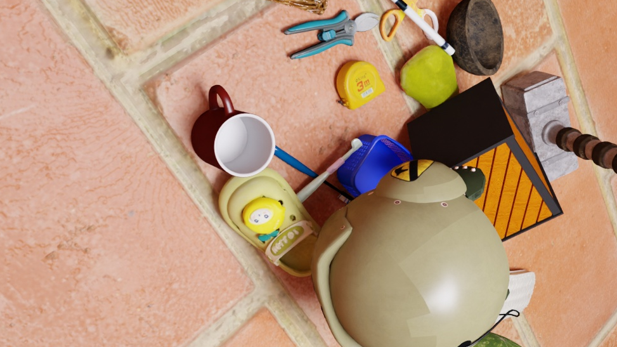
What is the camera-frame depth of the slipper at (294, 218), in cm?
73.9
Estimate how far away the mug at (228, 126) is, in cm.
68.0
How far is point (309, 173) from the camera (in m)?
0.79
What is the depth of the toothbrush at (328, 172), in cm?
78.5
